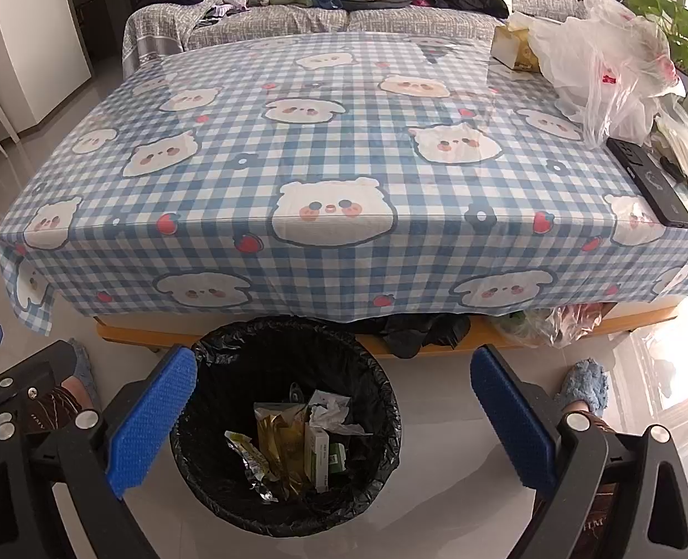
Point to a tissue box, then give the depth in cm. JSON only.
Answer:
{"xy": [513, 48], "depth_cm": 46.1}

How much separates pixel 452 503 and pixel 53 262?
0.714 metres

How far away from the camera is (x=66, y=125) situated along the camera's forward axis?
165.9cm

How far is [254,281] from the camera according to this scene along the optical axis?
33.9 centimetres

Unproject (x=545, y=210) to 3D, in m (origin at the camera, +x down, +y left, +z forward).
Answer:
(-0.061, -0.187, 0.272)

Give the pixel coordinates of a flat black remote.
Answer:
(652, 181)

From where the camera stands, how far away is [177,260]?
0.310 metres

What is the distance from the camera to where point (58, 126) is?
1689 millimetres

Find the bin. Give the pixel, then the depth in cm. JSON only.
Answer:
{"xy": [195, 469], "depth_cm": 34.1}

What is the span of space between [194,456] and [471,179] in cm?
44.6

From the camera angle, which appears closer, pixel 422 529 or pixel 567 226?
pixel 567 226

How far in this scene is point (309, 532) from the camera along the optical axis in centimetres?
29.1

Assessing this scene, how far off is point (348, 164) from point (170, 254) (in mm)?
195

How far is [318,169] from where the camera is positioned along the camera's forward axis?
0.307 meters

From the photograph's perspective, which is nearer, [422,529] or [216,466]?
[216,466]

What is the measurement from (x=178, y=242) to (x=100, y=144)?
0.915 ft

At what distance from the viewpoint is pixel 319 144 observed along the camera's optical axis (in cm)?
33.3

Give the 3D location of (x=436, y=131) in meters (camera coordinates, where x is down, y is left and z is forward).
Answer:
(-0.164, -0.104, 0.346)

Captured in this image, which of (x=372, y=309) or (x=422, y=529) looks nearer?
(x=372, y=309)

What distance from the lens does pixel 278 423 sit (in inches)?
18.10

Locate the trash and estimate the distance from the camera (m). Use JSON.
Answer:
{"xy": [300, 447], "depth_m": 0.485}
